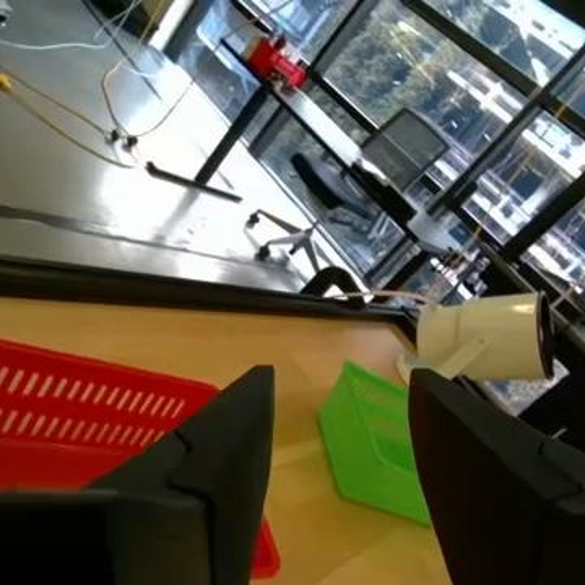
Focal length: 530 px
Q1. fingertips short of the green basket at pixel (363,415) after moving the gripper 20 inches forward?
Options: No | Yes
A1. No

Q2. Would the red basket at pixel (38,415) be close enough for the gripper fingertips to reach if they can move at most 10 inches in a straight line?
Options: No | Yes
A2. Yes

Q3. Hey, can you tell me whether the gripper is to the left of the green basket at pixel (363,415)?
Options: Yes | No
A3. Yes

